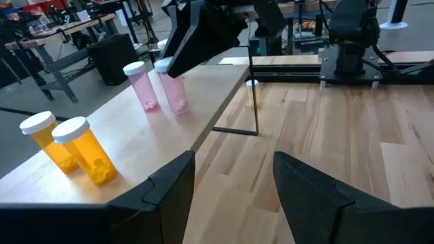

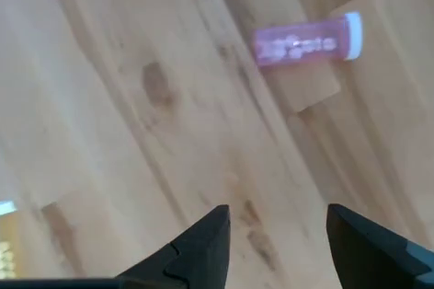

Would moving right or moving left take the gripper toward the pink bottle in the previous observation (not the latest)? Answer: Left.
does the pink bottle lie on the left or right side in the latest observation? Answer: Right.
